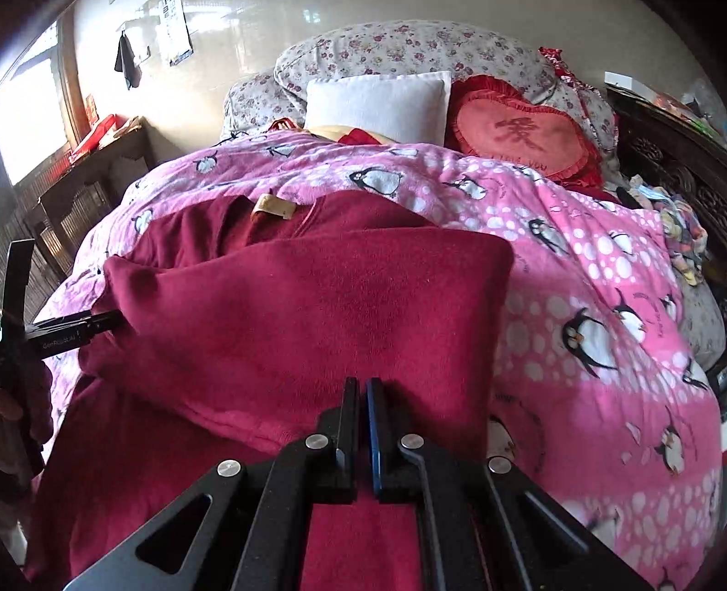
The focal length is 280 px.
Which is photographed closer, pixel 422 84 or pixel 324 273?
pixel 324 273

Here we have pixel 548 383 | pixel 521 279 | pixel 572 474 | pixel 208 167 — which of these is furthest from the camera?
pixel 208 167

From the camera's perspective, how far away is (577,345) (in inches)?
5.73

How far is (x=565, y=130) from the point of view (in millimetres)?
461

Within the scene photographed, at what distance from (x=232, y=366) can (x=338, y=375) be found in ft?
0.206

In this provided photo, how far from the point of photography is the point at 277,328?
143mm

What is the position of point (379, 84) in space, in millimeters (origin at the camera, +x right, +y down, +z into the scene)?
(42, -548, 577)

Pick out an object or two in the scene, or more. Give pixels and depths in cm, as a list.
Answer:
- red heart cushion [521,134]: 50.2 cm
- dark red fleece garment [296,318]: 14.1 cm
- pink penguin blanket [594,272]: 21.3 cm
- white pillow [379,107]: 56.7 cm
- tan label [274,205]: 21.6 cm

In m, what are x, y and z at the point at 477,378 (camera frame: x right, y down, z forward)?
(0.047, 0.033, 0.106)

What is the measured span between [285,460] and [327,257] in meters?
0.106

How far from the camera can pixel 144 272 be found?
203mm

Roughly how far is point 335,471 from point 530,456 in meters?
0.113

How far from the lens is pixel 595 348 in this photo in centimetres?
14.1

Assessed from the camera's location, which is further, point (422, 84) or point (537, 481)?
point (422, 84)

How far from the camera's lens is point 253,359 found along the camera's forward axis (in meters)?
0.139

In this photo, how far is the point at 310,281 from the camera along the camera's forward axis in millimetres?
145

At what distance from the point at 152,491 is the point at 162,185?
389 mm

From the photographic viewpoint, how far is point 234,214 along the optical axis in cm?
23.7
